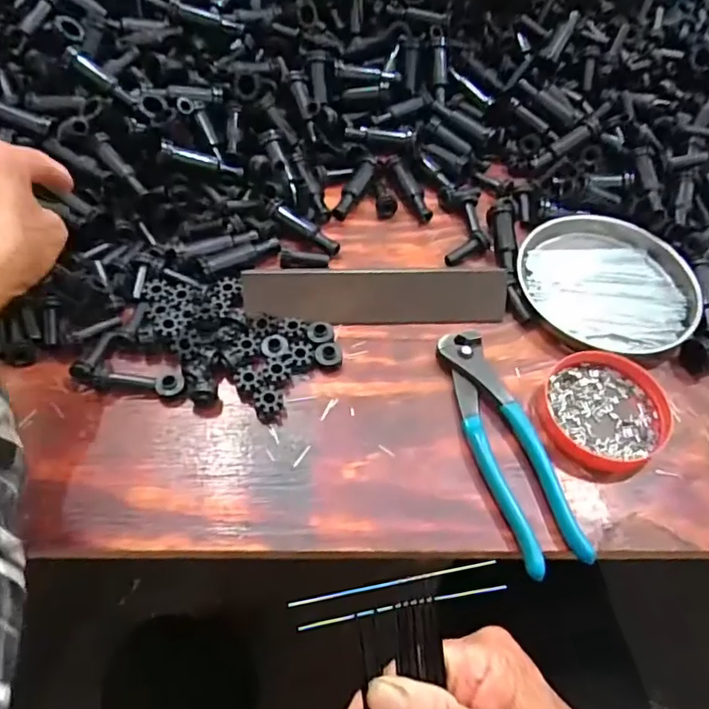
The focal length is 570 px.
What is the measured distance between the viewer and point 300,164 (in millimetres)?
502

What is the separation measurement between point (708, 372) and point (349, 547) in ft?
0.939

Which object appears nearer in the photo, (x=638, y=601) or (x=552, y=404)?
(x=552, y=404)

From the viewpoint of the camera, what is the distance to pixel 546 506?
0.346 m

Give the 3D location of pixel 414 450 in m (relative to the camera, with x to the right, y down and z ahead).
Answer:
(0.039, 0.062, 0.371)

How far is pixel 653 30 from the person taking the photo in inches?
22.75

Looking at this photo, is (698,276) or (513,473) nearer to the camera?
(513,473)

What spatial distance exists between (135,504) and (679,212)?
46.6 cm

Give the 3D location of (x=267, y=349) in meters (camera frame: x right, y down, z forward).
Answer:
(-0.060, -0.004, 0.394)

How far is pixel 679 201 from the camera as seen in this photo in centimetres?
47.8

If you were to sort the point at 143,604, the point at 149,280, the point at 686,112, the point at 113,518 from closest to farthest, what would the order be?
the point at 113,518
the point at 149,280
the point at 686,112
the point at 143,604

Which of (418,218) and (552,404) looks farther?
(418,218)

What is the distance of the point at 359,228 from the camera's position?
1.591 feet

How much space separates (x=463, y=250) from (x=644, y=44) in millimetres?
312

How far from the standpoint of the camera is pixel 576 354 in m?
0.404

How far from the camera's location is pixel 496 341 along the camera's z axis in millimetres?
426

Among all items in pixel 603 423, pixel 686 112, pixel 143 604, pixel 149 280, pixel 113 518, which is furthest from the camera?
pixel 143 604

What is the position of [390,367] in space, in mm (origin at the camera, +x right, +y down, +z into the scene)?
(25, 9, 405)

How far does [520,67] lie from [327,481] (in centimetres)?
45.1

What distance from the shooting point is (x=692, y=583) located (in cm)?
105.1

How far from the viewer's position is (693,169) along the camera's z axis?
1.650 ft

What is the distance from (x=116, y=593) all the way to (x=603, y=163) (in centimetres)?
101.6

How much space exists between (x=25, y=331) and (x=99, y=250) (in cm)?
8.3
